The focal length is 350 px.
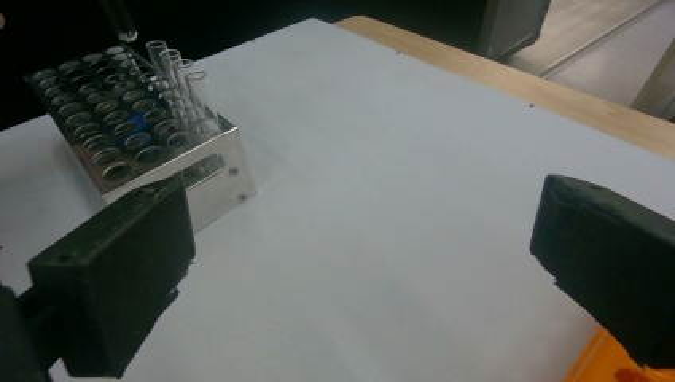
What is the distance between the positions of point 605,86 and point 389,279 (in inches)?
76.56

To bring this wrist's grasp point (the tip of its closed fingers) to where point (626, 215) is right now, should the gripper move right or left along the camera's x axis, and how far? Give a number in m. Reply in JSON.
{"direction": "right", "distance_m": 0.045}

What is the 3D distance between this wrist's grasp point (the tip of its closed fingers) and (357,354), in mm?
138

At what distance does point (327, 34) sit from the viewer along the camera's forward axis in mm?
552

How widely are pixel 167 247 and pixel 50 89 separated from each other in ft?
1.167

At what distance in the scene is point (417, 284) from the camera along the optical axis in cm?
24.4

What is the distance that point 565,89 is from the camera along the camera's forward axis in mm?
438

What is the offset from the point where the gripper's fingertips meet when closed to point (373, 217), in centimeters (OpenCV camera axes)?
(2.1, 1.6, 17.6)

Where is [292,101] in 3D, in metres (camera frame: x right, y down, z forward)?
(-0.054, -0.108, 0.418)

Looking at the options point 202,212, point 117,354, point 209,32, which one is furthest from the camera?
point 209,32

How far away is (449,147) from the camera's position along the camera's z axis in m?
0.343

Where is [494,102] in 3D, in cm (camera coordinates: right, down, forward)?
(17.9, -10.0, 39.2)

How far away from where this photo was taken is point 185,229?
78mm

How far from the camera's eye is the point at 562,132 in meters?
0.350

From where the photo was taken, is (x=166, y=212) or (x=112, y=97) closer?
(x=166, y=212)

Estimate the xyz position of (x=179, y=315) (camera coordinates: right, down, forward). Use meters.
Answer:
(-0.109, 0.087, 0.238)

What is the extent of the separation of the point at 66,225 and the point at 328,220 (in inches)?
9.12

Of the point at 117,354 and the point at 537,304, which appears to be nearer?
the point at 117,354

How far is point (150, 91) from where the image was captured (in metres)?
0.307

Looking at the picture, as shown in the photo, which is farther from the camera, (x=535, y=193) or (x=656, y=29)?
(x=656, y=29)

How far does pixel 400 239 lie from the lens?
0.889ft

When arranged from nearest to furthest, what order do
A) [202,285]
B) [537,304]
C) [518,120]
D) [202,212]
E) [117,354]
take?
[117,354], [537,304], [202,285], [202,212], [518,120]

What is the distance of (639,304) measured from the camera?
6.2cm

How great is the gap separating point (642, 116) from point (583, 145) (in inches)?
5.09

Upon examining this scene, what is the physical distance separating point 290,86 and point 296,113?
62 mm

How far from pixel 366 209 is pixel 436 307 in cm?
9.9

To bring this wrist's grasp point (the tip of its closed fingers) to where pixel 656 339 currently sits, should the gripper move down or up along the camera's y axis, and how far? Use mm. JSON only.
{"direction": "down", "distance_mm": 19}
